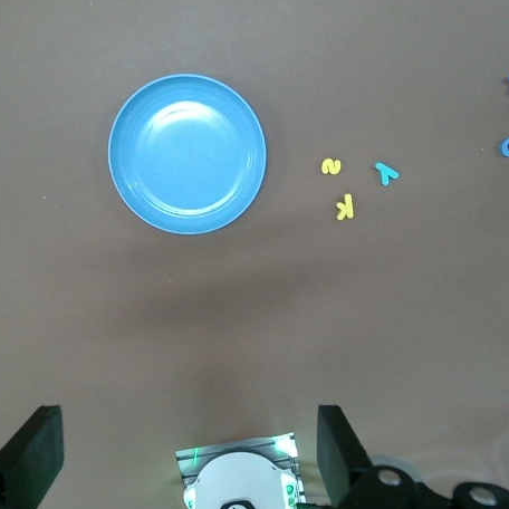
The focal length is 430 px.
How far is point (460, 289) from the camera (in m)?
0.631
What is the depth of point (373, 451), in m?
0.709
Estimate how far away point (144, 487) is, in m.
0.720
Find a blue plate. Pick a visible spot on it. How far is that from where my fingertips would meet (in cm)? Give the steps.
Where the fingertips would meet: pixel (191, 415), depth: about 16.4 cm
Blue plate: pixel (186, 155), depth: about 56.0 cm
Ahead = object depth - fingertip depth = 56.0 - 16.4 = 39.6 cm
Right of the fingertips: about -3.1 cm
Down from the fingertips: about -18.6 cm
Straight-line distance = sqrt(ahead^2 + right^2 + down^2) = sqrt(39.6^2 + (-3.1)^2 + (-18.6)^2) = 43.9 cm
